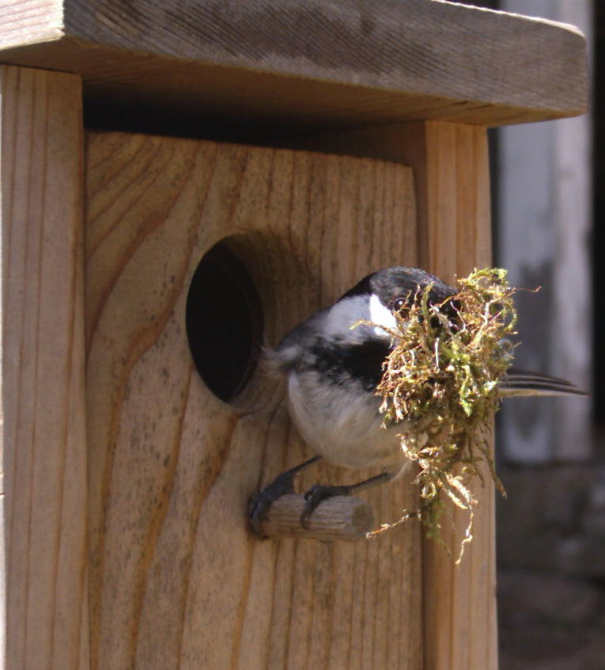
- estimated 3D distance, the clump of moss seen at (450, 390) to the dark round hole seen at (224, 323) (cm): 10
- the clump of moss seen at (450, 390) distance from lens (cm): 37
- the bird seen at (353, 381) / the spot at (354, 127) distance (cm): 7
- deeper object, the dark round hole seen at (224, 323) vs the bird seen at (353, 381): dark round hole
- depth reading for the spot at (430, 507) (cm): 39
- the spot at (354, 127) depth (from camera) (cm): 44
- 3D dist the spot at (76, 316) to the spot at (430, 507) (cm): 8
- viewer distance to the spot at (198, 174) (cm): 39
